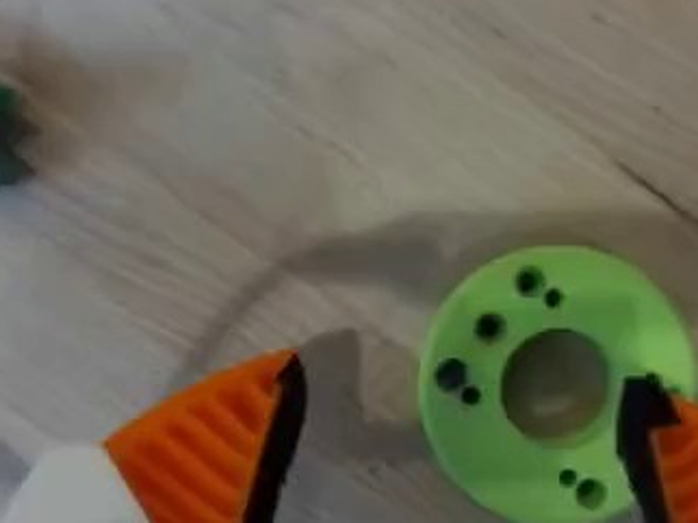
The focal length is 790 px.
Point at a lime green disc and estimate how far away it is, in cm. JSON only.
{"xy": [556, 315], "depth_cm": 24.5}
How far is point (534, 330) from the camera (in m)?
0.246
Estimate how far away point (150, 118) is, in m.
0.257
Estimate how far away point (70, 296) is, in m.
0.260
